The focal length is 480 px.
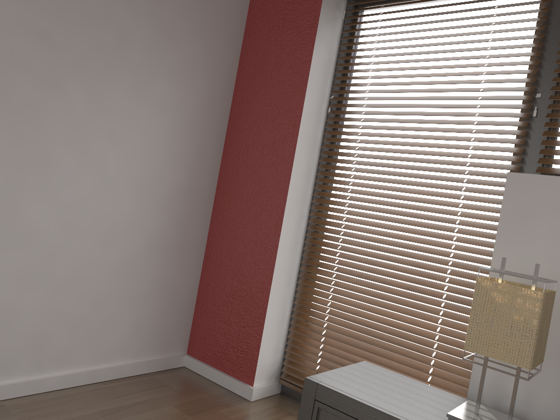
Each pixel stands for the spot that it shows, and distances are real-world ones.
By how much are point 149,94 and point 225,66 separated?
522 millimetres

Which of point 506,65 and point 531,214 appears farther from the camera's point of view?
point 506,65

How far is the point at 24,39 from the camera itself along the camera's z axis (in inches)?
71.4

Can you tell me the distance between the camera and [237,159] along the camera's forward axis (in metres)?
2.60

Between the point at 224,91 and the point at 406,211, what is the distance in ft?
3.84

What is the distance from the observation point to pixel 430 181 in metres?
2.17

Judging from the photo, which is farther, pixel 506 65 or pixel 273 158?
pixel 273 158

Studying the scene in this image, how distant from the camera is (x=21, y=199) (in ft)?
6.18

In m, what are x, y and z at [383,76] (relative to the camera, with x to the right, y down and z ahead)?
(0.49, -0.63, 2.31)

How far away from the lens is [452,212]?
2.04m

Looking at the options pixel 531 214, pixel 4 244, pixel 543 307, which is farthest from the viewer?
pixel 4 244

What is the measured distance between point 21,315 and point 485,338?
1718 millimetres

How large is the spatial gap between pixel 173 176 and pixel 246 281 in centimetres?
65

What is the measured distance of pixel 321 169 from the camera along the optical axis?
251 centimetres

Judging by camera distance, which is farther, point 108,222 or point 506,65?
point 108,222

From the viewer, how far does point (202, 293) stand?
2.65 metres

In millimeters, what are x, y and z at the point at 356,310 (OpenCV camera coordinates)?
(360, 471, 2274)

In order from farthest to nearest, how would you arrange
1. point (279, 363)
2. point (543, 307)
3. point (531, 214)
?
point (279, 363) > point (531, 214) > point (543, 307)

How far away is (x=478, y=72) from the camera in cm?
204

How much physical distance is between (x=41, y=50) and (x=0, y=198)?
59cm

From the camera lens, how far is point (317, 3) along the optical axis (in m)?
2.38

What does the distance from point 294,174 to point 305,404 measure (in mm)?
1157

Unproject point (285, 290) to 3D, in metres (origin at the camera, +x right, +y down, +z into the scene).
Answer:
(0.03, 0.41, 2.46)
